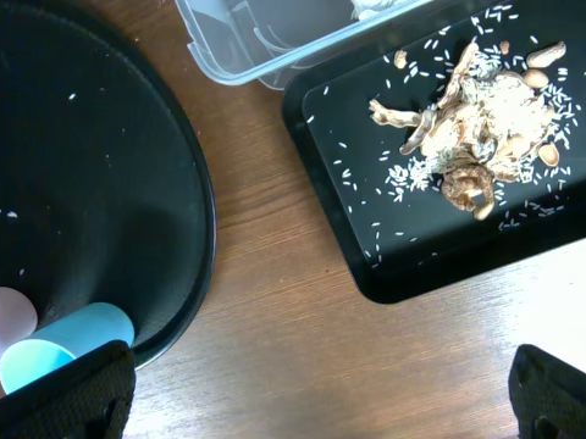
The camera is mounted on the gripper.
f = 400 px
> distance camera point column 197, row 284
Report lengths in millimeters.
I'd say 367 millimeters.
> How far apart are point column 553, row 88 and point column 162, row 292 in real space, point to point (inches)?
About 14.6 inches, straight-line.
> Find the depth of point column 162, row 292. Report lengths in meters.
0.381 meters, roughly.
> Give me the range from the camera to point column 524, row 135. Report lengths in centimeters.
The camera is 28.4 centimeters from point column 524, row 135.
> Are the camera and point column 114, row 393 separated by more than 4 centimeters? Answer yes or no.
yes
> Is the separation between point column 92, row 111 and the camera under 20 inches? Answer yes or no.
yes
